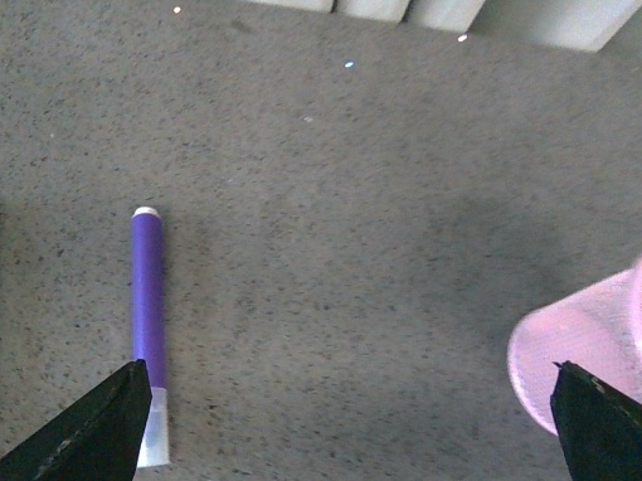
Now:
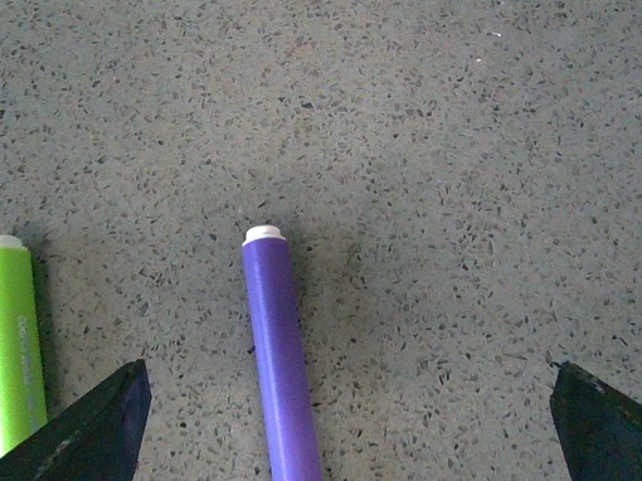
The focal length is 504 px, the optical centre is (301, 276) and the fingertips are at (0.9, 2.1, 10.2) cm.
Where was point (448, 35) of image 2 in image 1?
[279, 116]
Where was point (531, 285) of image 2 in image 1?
[311, 263]
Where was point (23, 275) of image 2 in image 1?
out of view
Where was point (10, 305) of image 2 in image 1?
out of view
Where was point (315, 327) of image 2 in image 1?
[173, 274]
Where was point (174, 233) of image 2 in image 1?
[87, 209]
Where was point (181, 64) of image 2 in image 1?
[107, 109]
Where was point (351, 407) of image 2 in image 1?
[190, 323]
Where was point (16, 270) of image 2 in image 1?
out of view
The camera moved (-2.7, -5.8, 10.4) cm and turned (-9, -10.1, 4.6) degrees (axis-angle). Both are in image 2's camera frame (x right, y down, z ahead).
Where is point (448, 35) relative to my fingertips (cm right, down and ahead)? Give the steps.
Match in image 1: (279, 116)
Lens distortion: small
Without the rotation = (279, 116) rotated by (9, 10.1, -4.6) degrees = (353, 21)
Shift in x = 353 − 448 = -95 px
Pixels from centre = 353 − 301 = 52 px
Depth = (focal length × move right − pixels from centre × move ahead) ÷ shift = (504 × (-2.7) − 52 × 10.4) ÷ (-95) = (-1360.8 − 540.8) ÷ (-95) = -1901.6 ÷ (-95) = 20.0 cm
Right of the camera ≈ 5.9 cm
Down from the camera ≈ -9.7 cm
From the fingertips = (right, down, depth) − fingertips = (5.9, -9.7, 20.0) − (0.9, 2.1, 10.2) = (5.0, -11.8, 9.8) cm
Between the fingers? no
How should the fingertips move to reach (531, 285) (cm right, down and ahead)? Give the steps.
Match in image 1: (311, 263)
Lens distortion: small
Without the rotation = (311, 263) rotated by (9, 10.1, -4.6) degrees = (398, 177)
Shift in x = 398 − 531 = -133 px
Pixels from centre = 398 − 301 = 97 px
Depth = (focal length × move right − pixels from centre × move ahead) ÷ shift = (504 × (-2.7) − 97 × 10.4) ÷ (-133) = (-1360.8 − 1008.8) ÷ (-133) = -2369.6 ÷ (-133) = 17.8 cm
Right of the camera = (x − centre x) × depth ÷ focal length = (531 − 301) × 17.8 ÷ 504 = 8.1 cm
Down from the camera = (y − centre y) × depth ÷ focal length = (285 − 276) × 17.8 ÷ 504 = 0.3 cm
From the fingertips = (right, down, depth) − fingertips = (8.1, 0.3, 17.8) − (0.9, 2.1, 10.2) = (7.2, -1.8, 7.6) cm
Between the fingers? no
